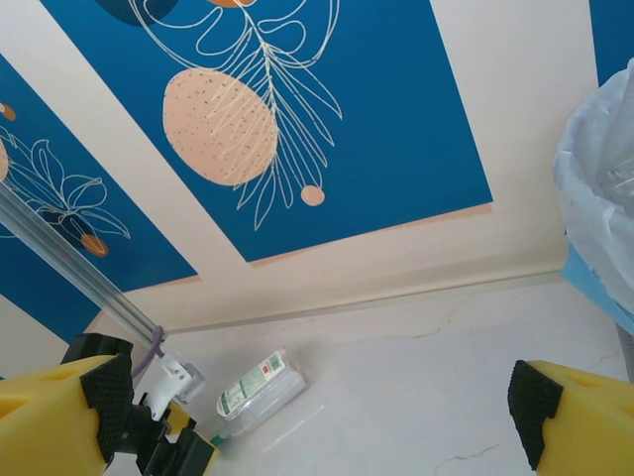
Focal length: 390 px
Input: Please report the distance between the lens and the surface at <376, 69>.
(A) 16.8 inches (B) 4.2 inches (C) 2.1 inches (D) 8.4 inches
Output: (A)
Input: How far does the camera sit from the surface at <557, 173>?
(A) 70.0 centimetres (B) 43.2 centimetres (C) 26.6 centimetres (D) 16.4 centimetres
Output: (C)
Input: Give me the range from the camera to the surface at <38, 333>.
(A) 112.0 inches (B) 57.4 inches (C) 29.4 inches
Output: (C)
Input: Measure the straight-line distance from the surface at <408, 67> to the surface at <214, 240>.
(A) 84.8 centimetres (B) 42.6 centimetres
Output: (B)
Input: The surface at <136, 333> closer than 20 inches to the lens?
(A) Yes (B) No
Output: (B)
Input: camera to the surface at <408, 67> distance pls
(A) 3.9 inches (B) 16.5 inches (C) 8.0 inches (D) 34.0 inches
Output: (B)
